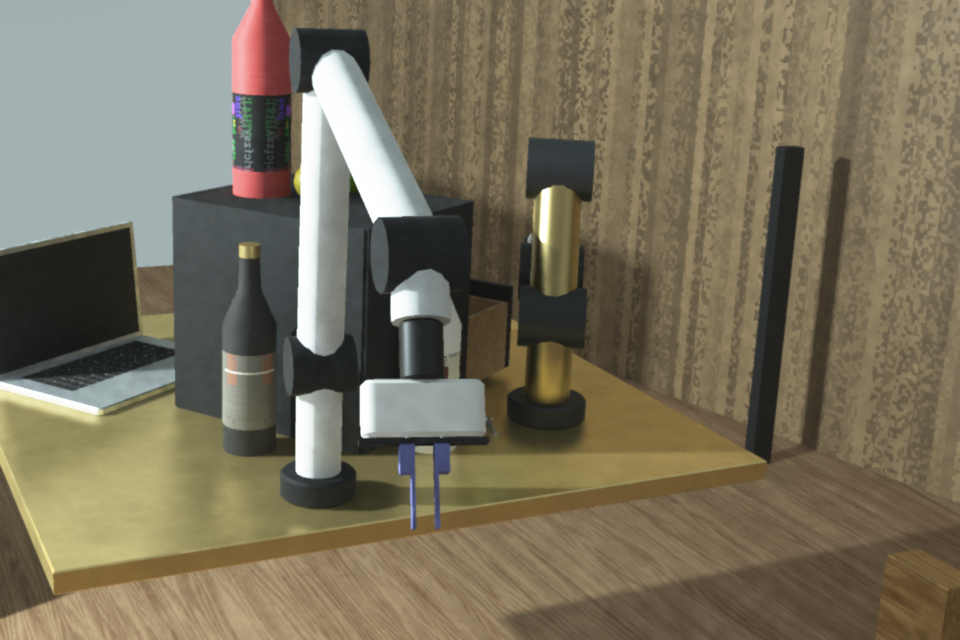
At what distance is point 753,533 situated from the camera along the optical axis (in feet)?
12.749

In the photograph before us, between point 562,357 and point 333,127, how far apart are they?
69.3cm

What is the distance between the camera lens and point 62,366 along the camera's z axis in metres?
2.260

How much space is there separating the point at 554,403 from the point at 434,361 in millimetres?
811

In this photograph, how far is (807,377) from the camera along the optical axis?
455.2 cm

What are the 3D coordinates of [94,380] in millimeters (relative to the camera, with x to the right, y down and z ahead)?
(-619, 97, 2198)

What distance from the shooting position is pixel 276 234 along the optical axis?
6.435ft

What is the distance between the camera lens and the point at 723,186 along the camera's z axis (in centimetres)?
471.9

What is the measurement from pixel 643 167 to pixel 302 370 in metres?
3.425

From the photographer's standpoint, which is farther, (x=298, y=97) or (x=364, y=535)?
(x=298, y=97)

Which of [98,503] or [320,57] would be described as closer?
[320,57]

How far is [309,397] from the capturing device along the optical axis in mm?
1761

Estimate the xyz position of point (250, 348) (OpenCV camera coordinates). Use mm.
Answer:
(-319, 40, 1903)

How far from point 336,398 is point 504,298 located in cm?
62.0

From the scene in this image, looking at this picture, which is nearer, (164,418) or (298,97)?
(164,418)

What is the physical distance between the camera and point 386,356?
1980 millimetres

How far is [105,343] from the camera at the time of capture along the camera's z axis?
237.9 cm
